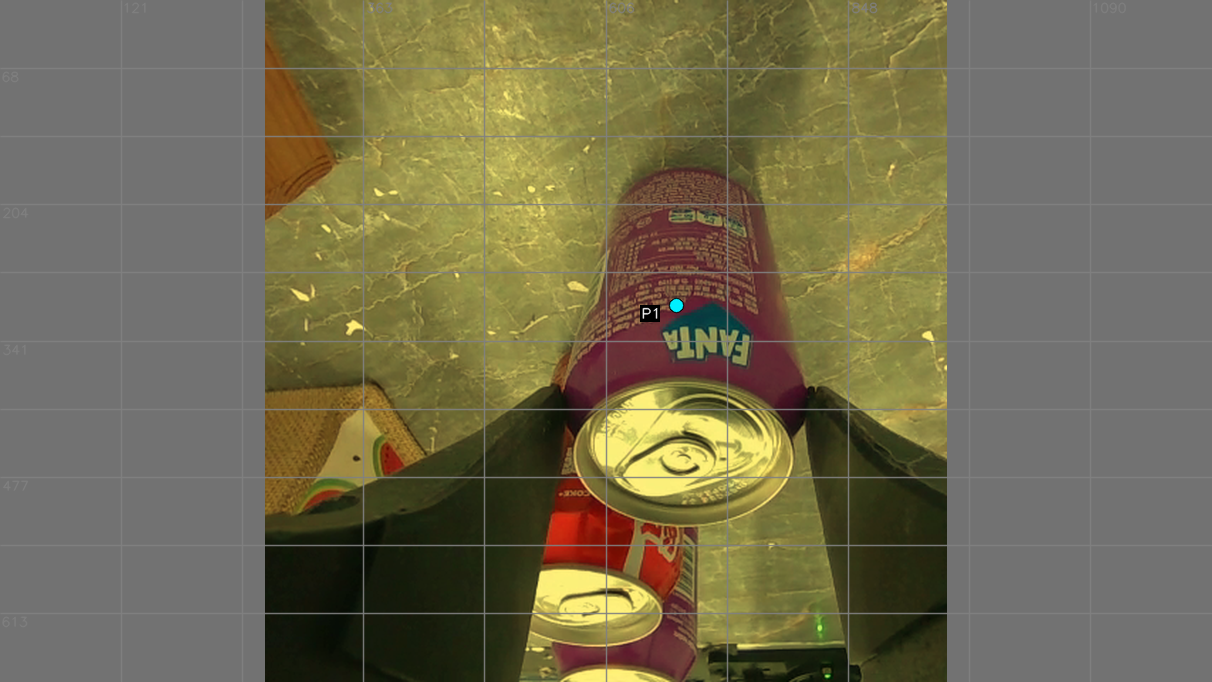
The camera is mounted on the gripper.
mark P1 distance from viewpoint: 13 cm.
